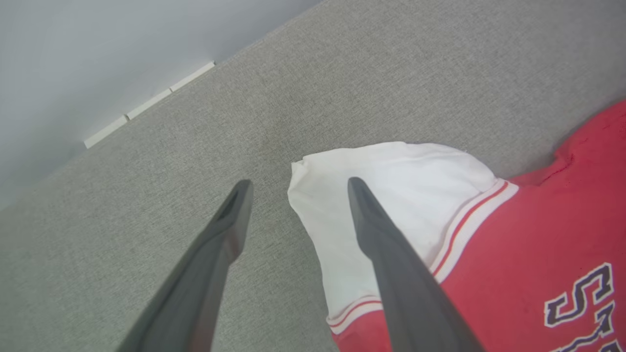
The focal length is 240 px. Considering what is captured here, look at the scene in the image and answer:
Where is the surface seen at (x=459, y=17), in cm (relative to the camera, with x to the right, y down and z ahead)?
(13.5, -13.9, 21.5)

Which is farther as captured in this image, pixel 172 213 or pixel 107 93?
pixel 107 93

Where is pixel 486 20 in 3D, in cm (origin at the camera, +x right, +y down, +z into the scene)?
(16.0, -13.7, 21.3)

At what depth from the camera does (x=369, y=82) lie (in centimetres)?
20.6

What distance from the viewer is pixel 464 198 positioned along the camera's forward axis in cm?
17.6

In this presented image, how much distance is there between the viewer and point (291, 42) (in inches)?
8.64

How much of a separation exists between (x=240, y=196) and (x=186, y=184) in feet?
0.423

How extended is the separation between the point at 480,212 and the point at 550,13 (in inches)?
8.32

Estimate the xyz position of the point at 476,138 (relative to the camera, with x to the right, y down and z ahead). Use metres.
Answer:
(0.134, -0.025, 0.194)

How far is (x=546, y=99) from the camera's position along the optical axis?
0.199 meters

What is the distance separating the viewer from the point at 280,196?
19.1 cm

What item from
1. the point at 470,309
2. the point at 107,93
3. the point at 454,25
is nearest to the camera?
the point at 470,309

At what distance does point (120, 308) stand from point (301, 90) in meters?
0.232

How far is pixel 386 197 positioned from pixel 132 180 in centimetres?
21.2

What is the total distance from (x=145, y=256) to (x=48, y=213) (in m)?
0.108

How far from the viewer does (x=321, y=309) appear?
0.178 meters

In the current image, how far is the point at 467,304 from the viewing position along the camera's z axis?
17.4 centimetres

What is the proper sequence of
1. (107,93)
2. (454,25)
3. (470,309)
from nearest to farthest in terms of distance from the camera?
(470,309), (454,25), (107,93)

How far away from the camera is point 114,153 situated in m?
0.210

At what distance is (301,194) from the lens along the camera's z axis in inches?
7.16

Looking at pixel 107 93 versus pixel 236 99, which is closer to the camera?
pixel 236 99

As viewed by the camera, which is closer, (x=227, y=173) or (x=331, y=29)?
(x=227, y=173)

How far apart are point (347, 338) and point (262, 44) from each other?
0.831ft
